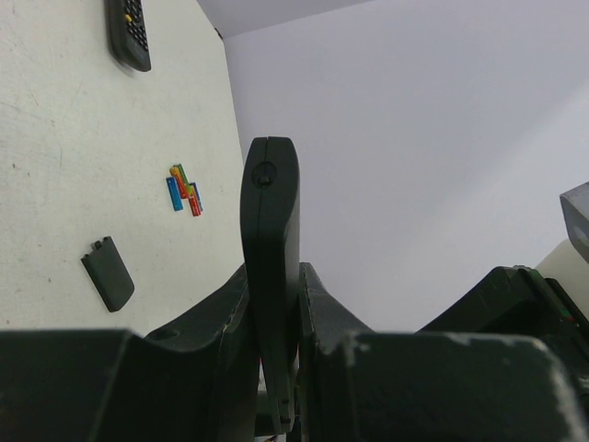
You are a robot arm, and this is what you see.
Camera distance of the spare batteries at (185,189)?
0.480 m
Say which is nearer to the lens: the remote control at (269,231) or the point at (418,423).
The point at (418,423)
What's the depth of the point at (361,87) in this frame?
0.833 m
